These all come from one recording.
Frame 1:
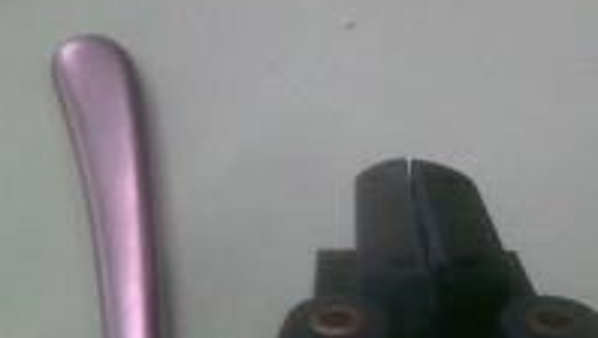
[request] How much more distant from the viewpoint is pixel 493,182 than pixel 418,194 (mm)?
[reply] About 63 millimetres.
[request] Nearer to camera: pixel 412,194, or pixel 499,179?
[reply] Pixel 412,194.
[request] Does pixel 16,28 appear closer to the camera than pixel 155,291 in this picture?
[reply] No.
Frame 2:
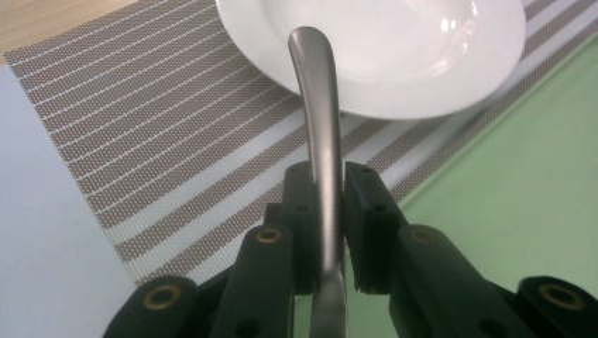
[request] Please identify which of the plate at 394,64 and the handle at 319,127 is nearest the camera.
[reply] The handle.
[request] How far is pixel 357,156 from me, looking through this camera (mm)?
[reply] About 192 millimetres.
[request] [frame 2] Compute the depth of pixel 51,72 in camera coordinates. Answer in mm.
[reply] About 200 millimetres.
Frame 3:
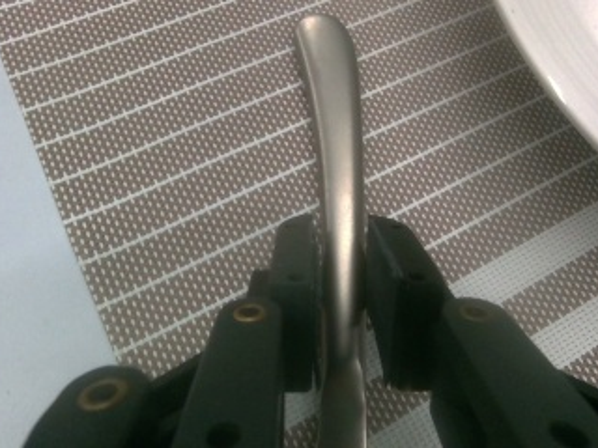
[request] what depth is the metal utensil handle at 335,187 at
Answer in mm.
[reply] About 103 millimetres.
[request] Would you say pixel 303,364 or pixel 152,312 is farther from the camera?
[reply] Pixel 152,312.
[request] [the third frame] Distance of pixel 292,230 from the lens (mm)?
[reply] About 90 millimetres.
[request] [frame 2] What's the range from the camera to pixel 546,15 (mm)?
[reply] About 261 millimetres.
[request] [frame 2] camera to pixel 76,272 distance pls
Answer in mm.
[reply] About 153 millimetres.
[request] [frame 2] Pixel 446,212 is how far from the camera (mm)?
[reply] About 179 millimetres.
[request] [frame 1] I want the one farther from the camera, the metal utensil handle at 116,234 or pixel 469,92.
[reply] Pixel 469,92.
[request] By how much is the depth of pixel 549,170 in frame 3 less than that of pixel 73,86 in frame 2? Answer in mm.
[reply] 73 millimetres.
